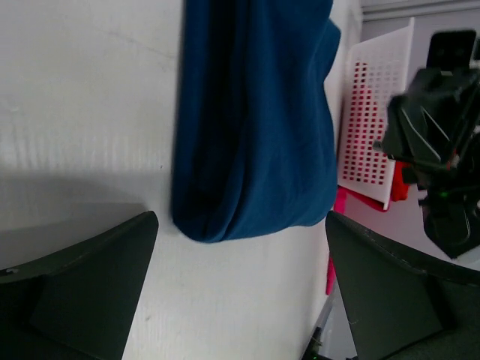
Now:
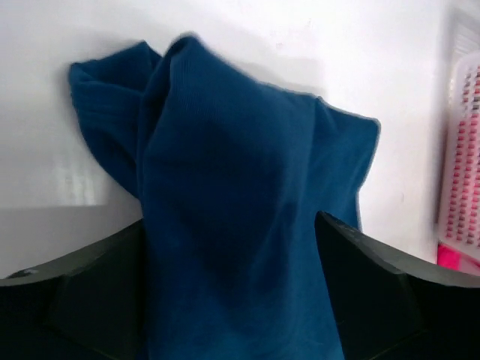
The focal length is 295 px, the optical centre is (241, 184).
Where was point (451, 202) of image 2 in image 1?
[346, 151]
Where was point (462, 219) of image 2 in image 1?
[353, 163]
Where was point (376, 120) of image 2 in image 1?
hidden
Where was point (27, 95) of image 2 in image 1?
out of view
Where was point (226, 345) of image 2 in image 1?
[289, 125]
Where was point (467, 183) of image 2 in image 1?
[357, 136]
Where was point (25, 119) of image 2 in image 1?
out of view
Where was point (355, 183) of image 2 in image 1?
[329, 72]
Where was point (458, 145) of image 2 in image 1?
[351, 108]
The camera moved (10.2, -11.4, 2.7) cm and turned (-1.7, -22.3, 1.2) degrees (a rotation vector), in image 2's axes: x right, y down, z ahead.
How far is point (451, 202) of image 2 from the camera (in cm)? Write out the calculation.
Same point in image 1: (346, 151)
Lens distortion: small
With the camera's turn undone = (346, 151) rotated by (1.7, 22.3, -1.2) degrees = (505, 128)
Shift in y = 128 − 202 = -74 px
Pixels from centre = 128 − 184 = -56 px
Depth = (focal length × move down − pixels from centre × move ahead) ÷ shift = (295 × (-11.4) − (-56) × 2.7) ÷ (-74) = (-3363 − (-151.2)) ÷ (-74) = -3211.8 ÷ (-74) = 43.4 cm
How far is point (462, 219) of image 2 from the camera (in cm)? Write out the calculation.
Same point in image 1: (353, 163)
Lens distortion: small
With the camera's turn undone = (353, 163) rotated by (1.7, 22.3, -1.2) degrees = (517, 142)
Shift in y = 142 − 219 = -77 px
Pixels from centre = 142 − 184 = -42 px
Depth = (focal length × move down − pixels from centre × move ahead) ÷ shift = (295 × (-11.4) − (-42) × 2.7) ÷ (-77) = (-3363 − (-113.4)) ÷ (-77) = -3249.6 ÷ (-77) = 42.2 cm
